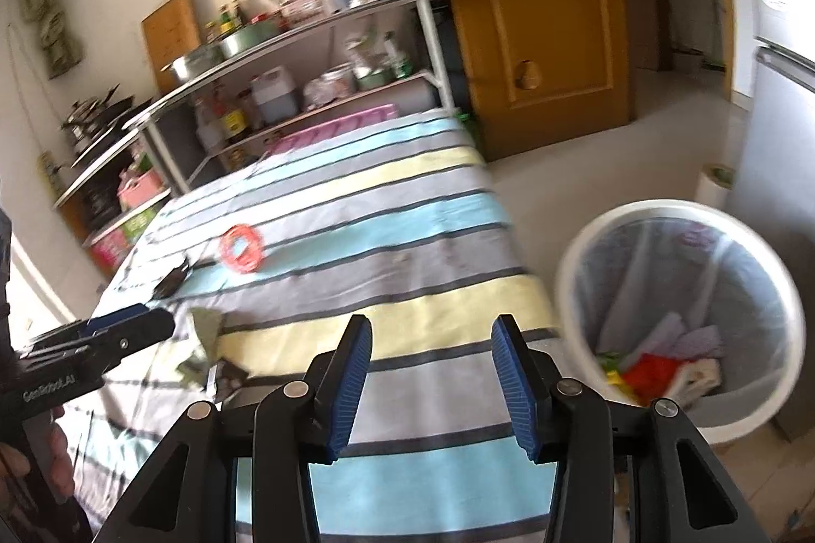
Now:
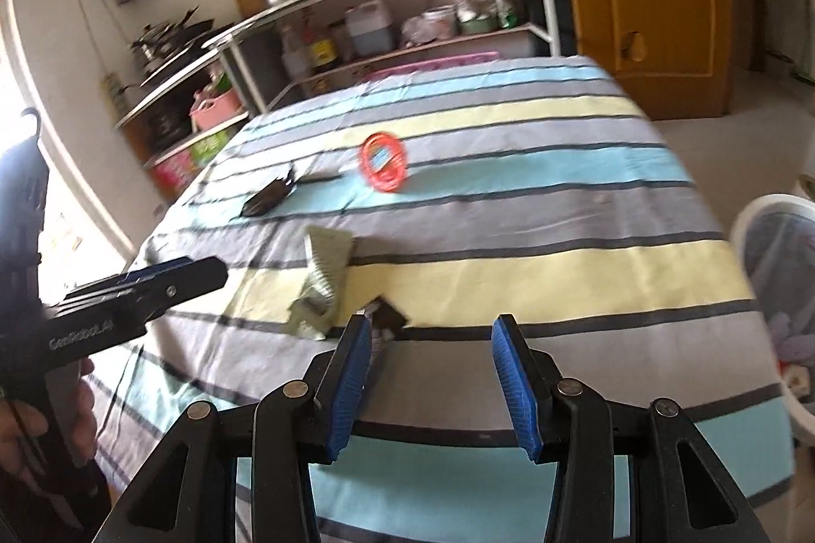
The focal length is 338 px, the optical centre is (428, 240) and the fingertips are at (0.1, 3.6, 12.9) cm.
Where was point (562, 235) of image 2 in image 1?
[361, 295]
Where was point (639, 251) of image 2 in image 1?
[425, 300]
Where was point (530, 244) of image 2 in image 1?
[337, 306]
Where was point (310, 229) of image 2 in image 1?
[193, 310]
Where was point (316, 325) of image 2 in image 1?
[198, 380]
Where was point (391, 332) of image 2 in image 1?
[239, 382]
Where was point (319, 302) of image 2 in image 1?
[196, 364]
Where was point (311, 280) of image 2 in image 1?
[195, 348]
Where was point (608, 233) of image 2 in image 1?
[399, 288]
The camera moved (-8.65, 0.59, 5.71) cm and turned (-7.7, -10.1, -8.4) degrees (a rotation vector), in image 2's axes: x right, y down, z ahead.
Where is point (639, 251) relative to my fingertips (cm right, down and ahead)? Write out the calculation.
In image 1: (425, 300)
Lens distortion: too large to triangulate
Depth by eye ≈ 16.3 cm
Right of the camera ≈ 11.9 cm
Down from the camera ≈ 0.6 cm
From the fingertips = (right, down, depth) - fingertips = (11.9, 0.6, 16.3) - (0.1, 3.6, 12.9) = (11.8, -3.0, 3.4) cm
If I closed now, would that point be between the fingertips? no
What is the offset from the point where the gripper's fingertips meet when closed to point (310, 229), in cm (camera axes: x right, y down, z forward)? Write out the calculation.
In image 1: (193, 310)
Lens distortion: too large to triangulate
Depth by eye ≈ 21.1 cm
Right of the camera ≈ -7.7 cm
Down from the camera ≈ -0.7 cm
From the fingertips = (right, down, depth) - fingertips = (-7.7, -0.7, 21.1) - (0.1, 3.6, 12.9) = (-7.8, -4.3, 8.2) cm
If I closed now, would that point be between the fingertips? no
